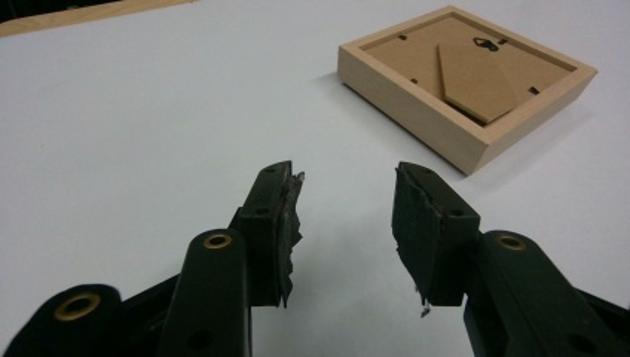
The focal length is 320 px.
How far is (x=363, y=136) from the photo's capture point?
0.210m

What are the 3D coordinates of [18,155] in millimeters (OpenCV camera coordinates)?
(-183, -15, 198)

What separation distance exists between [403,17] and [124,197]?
293 millimetres

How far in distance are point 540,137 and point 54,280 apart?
0.934 feet

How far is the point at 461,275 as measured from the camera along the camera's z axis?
0.077m

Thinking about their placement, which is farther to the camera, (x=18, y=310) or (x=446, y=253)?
(x=18, y=310)

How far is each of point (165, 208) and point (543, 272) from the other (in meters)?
0.168

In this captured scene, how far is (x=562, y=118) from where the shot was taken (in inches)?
8.75

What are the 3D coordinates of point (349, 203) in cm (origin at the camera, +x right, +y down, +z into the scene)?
(1.9, 1.3, 17.6)

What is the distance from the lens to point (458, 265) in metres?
0.076

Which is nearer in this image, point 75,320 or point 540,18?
point 75,320

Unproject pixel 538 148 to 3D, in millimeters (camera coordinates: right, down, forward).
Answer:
(142, -20, 203)

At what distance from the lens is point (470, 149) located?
174 mm

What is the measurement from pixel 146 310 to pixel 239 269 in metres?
0.022

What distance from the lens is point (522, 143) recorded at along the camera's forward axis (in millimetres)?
206

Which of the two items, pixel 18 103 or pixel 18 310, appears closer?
pixel 18 310

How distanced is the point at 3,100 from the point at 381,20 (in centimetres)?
31.7

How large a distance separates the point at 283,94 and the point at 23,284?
18.1 centimetres

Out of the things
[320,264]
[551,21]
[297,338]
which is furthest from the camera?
[551,21]

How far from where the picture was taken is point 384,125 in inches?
8.53

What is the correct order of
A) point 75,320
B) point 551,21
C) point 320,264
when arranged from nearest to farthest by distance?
point 75,320 → point 320,264 → point 551,21

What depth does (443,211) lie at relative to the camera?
0.244ft

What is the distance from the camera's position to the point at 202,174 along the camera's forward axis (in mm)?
189
